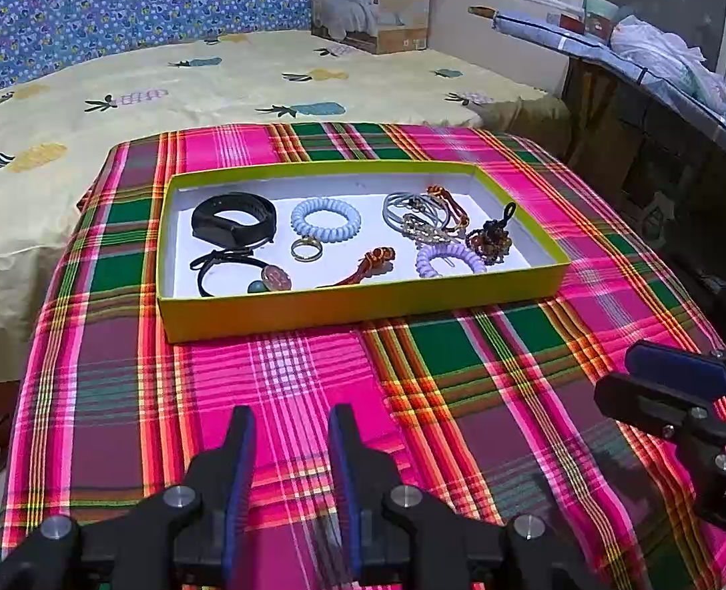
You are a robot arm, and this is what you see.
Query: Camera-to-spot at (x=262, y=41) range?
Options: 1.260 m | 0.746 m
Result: 1.260 m
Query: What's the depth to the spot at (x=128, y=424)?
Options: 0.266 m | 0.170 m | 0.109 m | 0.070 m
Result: 0.170 m
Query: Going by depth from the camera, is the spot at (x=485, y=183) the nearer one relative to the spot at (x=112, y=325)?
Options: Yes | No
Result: No
